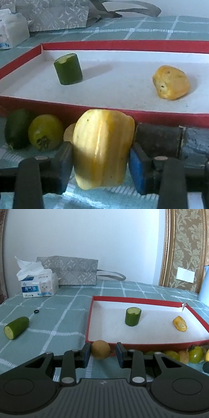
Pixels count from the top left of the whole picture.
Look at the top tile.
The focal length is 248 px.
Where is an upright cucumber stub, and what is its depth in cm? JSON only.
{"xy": [68, 68], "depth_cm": 33.2}
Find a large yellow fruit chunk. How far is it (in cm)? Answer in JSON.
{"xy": [102, 152], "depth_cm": 12.1}
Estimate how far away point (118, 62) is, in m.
0.392
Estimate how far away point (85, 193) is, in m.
0.173
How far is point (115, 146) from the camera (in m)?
0.124
